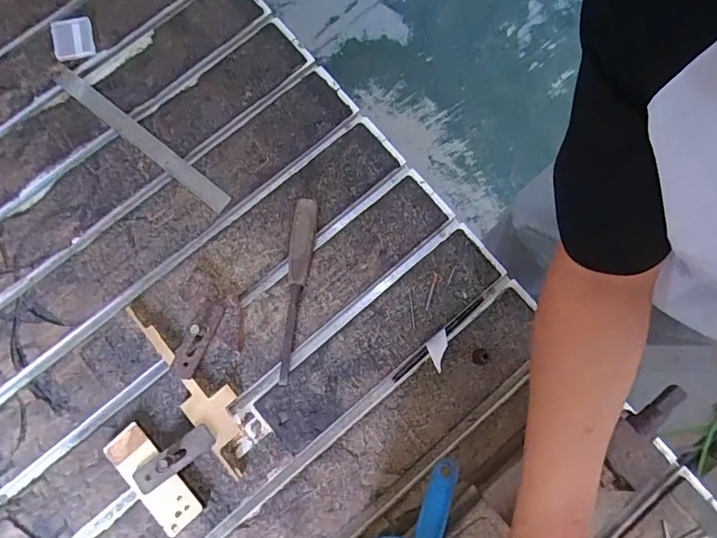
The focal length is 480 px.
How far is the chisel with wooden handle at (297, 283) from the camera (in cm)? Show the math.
Endpoints: (307, 198), (283, 385)
Physical size ≈ 23.8 cm
Size in pixels = √((307 − 283)² + (385 − 198)²) = 189 px
Depth = focal length × physical size / size in pixels = 480 × 23.8 / 189 = 60.4 cm
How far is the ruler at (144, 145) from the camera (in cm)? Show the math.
Endpoints: (54, 68), (226, 206)
Physical size ≈ 30.0 cm
Size in pixels = √((226 − 54)² + (206 − 68)²) = 221 px
Depth = focal length × physical size / size in pixels = 480 × 30.0 / 221 = 65.2 cm
